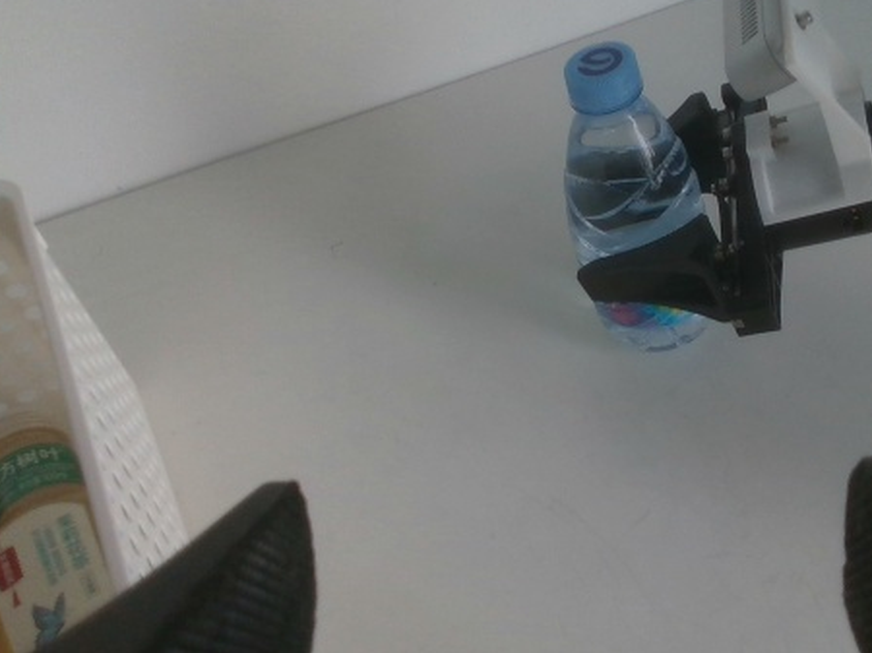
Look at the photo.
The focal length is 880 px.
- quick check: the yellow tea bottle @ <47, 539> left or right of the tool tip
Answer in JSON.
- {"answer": "left"}
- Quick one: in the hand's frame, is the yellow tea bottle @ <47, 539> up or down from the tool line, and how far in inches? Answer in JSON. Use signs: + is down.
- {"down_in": 6.0}
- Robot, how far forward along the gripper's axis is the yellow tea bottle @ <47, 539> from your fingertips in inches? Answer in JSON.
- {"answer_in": 8.4}
